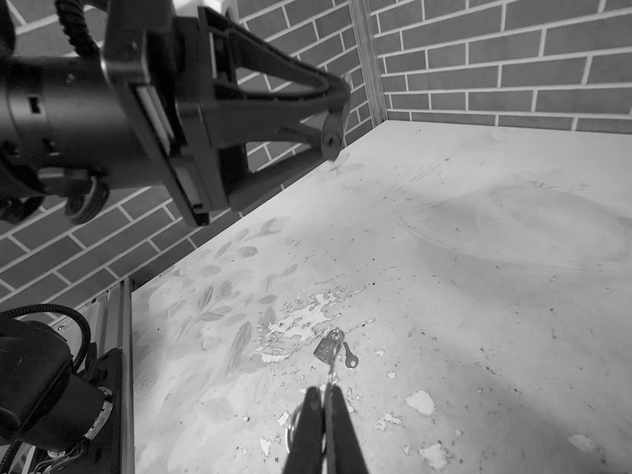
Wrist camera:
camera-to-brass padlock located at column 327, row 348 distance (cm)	27.4
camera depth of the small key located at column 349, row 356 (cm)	27.0
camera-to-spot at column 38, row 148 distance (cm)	11.6
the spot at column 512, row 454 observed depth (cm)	17.6
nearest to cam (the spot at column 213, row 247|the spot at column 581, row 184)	spot at column 581, row 184
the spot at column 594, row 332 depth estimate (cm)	21.1
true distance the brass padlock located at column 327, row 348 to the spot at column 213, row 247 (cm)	35.2
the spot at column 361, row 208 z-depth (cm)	46.0
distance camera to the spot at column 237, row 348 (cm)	32.8
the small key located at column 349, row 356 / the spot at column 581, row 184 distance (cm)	35.3
